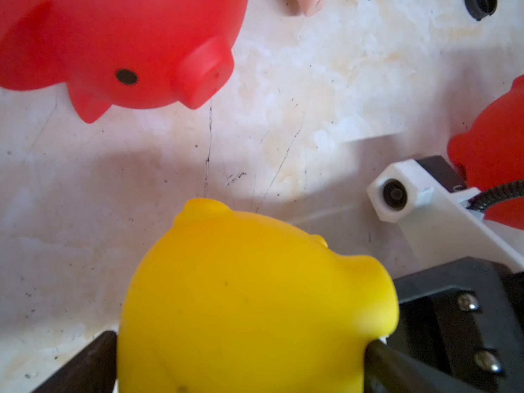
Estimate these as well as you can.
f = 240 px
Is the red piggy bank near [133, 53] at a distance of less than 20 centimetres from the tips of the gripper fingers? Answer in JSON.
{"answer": true}
